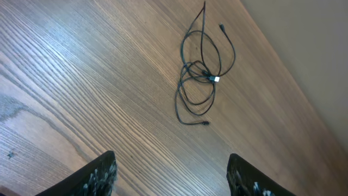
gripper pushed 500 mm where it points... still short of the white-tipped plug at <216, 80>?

no

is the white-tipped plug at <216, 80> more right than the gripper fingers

yes

